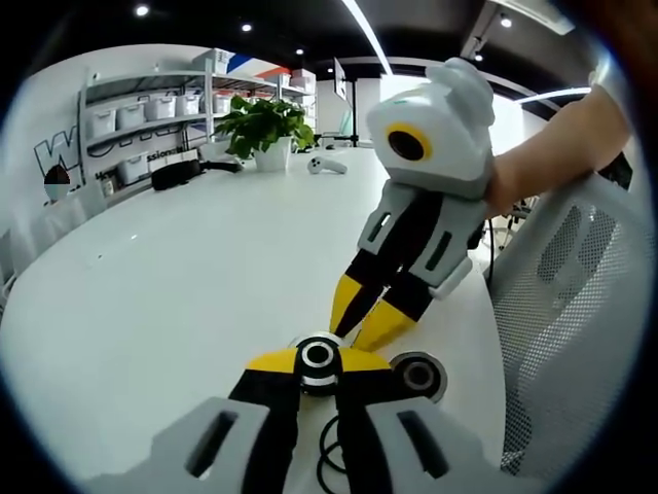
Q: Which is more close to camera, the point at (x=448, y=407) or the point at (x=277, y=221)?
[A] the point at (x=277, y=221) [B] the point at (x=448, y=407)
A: B
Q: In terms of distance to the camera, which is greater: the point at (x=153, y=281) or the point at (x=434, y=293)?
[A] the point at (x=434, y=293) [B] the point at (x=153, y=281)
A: B
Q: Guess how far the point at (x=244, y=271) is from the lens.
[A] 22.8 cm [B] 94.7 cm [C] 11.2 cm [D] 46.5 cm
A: A
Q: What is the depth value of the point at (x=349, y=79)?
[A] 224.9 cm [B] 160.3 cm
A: B
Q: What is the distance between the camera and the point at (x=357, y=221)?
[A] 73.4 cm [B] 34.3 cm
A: B
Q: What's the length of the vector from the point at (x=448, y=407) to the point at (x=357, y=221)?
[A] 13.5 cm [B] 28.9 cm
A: B
